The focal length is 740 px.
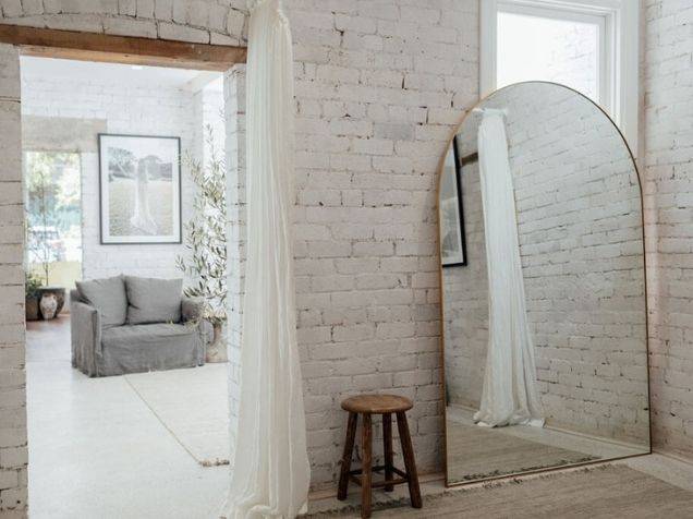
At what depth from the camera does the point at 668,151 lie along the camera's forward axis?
4.28 meters

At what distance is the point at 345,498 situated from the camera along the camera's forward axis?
355cm

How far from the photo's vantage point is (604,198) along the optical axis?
13.9ft

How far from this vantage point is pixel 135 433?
4922 millimetres

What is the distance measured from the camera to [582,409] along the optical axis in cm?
412

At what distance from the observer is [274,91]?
10.6ft

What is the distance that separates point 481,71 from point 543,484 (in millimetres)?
2173

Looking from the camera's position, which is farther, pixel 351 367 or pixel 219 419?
pixel 219 419

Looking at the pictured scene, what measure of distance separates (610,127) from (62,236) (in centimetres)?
912

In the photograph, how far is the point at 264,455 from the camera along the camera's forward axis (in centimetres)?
316

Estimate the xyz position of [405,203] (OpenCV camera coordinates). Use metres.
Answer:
(0.31, -0.29, 3.83)

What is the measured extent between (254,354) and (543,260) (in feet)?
5.77

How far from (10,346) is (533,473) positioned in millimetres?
2658

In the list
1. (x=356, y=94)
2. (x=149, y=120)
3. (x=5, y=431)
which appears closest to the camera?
(x=5, y=431)

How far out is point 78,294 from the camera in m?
7.28

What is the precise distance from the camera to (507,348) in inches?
154

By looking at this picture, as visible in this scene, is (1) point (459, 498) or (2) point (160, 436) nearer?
(1) point (459, 498)

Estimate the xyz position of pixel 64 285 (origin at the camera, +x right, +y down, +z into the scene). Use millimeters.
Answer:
(-4378, 398, 11492)

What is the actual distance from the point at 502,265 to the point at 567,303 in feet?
1.68

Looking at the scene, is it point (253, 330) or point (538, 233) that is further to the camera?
point (538, 233)

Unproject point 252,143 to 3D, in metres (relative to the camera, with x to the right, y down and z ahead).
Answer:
(-0.42, -0.51, 3.28)

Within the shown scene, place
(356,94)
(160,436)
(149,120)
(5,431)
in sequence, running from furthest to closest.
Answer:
(149,120)
(160,436)
(356,94)
(5,431)

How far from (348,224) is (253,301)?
0.72 metres
